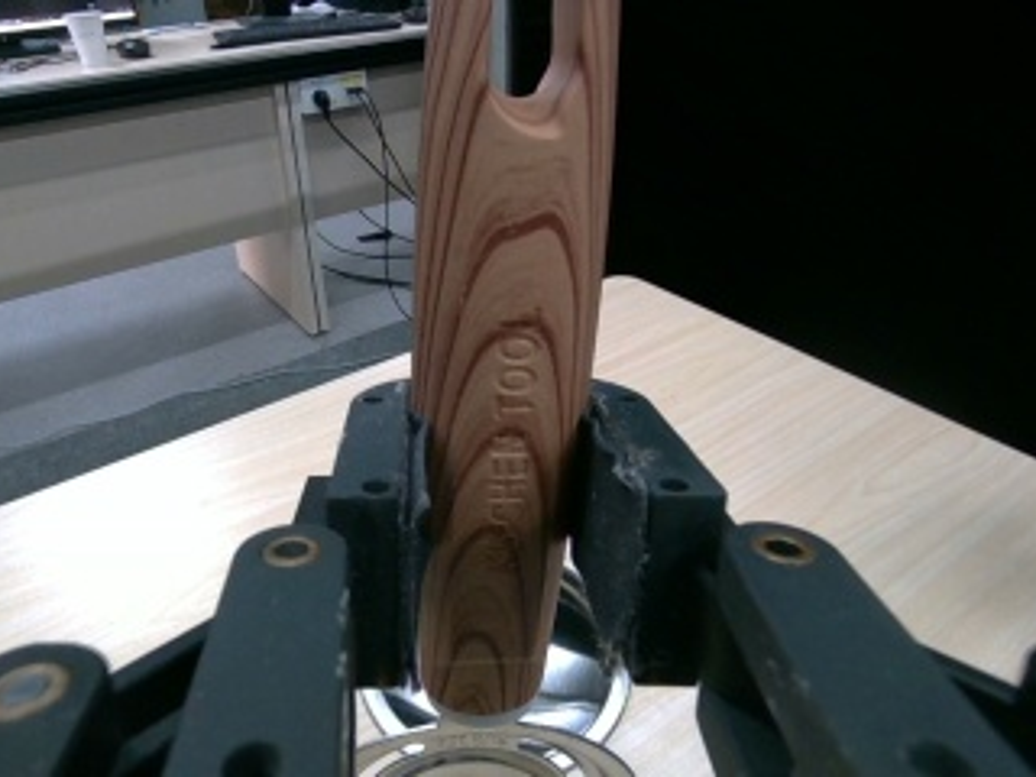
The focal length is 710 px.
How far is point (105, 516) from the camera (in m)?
0.49
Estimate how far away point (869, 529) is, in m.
0.46
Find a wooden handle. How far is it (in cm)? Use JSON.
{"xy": [503, 348], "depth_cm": 8.8}
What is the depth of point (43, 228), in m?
1.51
